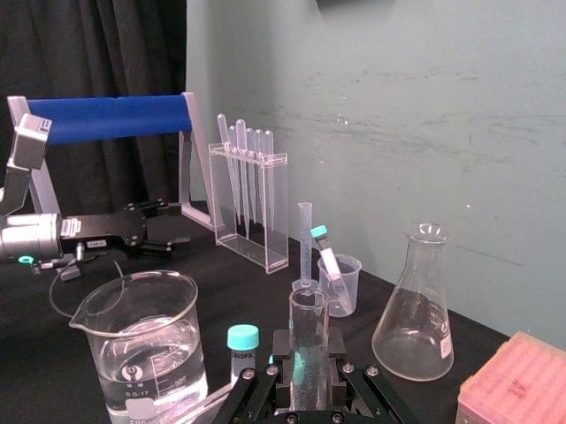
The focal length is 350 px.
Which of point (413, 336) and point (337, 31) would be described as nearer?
point (413, 336)

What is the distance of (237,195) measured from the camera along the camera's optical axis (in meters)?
0.656

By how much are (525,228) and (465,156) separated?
16.5 cm

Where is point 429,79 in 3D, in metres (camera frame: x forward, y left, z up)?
(0.678, -0.281, 0.272)

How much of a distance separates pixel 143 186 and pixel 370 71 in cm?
76.7

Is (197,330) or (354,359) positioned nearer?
(197,330)

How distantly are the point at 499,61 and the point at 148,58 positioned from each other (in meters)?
0.800

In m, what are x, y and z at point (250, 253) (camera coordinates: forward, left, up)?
(0.632, 0.064, -0.064)

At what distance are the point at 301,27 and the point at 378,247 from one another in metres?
0.606

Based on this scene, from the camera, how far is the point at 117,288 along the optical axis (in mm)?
317

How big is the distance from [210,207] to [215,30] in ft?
2.656

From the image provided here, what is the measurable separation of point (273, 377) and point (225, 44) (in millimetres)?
1249

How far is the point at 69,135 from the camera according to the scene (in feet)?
1.833

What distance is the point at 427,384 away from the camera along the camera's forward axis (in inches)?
13.94

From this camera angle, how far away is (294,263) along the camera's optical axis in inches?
23.79

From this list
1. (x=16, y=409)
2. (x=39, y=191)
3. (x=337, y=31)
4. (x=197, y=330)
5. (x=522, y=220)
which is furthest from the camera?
(x=337, y=31)

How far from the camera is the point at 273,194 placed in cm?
53.8

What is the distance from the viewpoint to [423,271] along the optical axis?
0.335 m

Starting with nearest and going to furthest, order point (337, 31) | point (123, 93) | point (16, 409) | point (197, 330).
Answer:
point (197, 330) → point (16, 409) → point (337, 31) → point (123, 93)

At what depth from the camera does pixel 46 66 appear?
3.422 ft

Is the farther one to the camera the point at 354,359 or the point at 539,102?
the point at 539,102

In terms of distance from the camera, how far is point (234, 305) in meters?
0.490

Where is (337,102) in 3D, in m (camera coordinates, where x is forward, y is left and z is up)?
(0.873, -0.128, 0.288)
